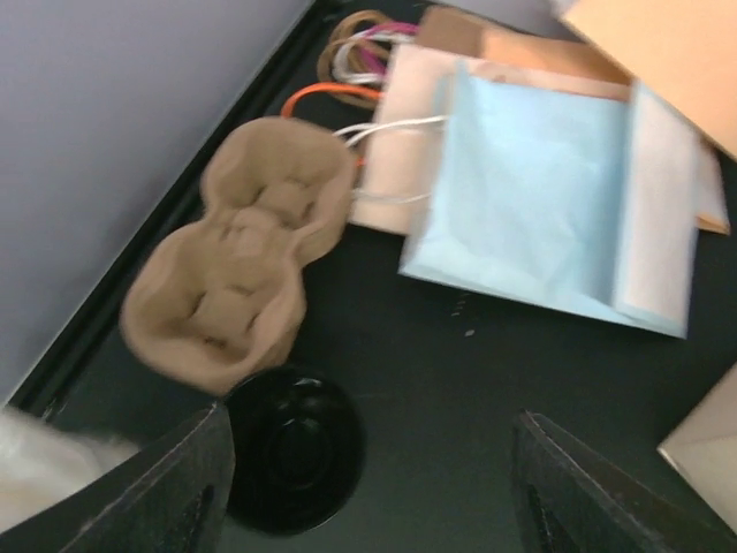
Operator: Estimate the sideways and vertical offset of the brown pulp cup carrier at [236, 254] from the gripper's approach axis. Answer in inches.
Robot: left 3.9, then down 2.0
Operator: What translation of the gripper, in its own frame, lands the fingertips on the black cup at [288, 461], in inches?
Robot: left 2.5, then down 7.5, then forward 6.6
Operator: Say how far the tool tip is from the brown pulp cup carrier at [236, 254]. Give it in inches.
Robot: 9.8
